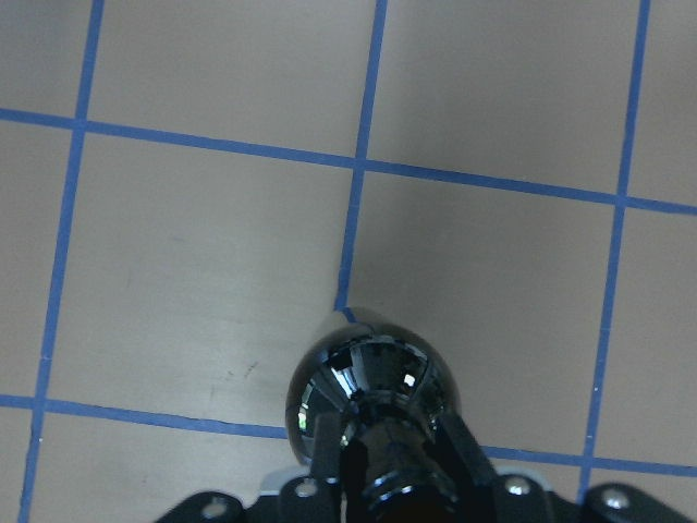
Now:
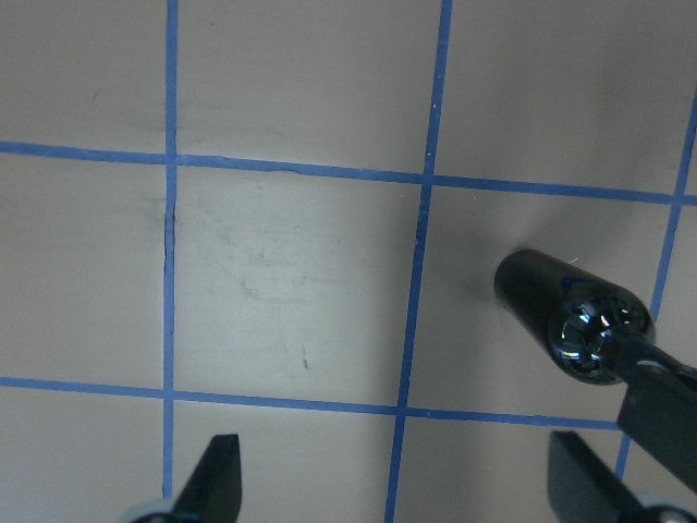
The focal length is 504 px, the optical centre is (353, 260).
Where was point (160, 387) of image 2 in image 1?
out of view
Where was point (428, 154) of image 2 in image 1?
[589, 436]
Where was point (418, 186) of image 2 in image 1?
[579, 469]
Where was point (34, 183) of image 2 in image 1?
[170, 458]
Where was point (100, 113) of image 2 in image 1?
[255, 387]
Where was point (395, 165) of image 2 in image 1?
[556, 446]
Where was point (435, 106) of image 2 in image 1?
[596, 388]
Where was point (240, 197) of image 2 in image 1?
hidden
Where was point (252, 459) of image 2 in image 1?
out of view
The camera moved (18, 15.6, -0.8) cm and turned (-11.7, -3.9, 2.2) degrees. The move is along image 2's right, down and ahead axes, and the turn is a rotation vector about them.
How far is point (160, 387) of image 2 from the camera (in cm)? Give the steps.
In image 1: out of view, so can't triangulate
Estimated depth ~ 51.6 cm
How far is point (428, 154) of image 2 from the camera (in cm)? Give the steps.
In image 1: (589, 436)
Lens distortion: small
Without the rotation = (589, 436) rotated by (11.7, 3.9, -2.2) degrees = (625, 321)
Shift in x = 625 - 428 = 197 px
Pixels from centre = 625 - 353 = 272 px
Depth = (focal length * move right - pixels from centre * move ahead) / shift = (504 * 18 - 272 * (-0.8)) / 197 = (9072 - (-217.6)) / 197 = 9289.6 / 197 = 47.2 cm
